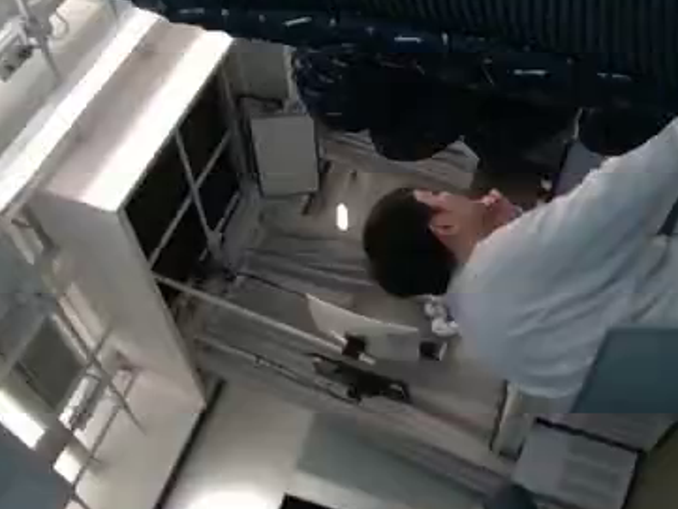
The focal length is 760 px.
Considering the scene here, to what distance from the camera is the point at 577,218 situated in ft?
3.413

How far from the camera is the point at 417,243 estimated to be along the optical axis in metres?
1.232

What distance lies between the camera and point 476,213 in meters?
1.215

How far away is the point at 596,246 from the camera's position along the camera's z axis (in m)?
1.050

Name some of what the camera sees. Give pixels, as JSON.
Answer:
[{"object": "seated person", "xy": [624, 271]}]
